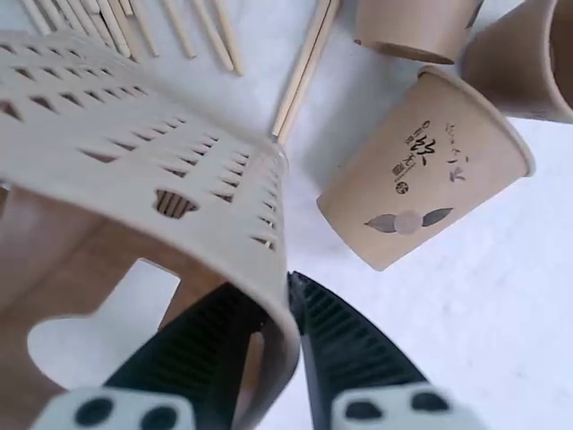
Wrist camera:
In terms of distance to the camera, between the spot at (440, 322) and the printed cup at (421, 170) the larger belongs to the spot at (440, 322).
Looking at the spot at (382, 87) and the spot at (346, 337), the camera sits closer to the spot at (346, 337).
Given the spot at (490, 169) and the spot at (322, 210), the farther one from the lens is the spot at (322, 210).
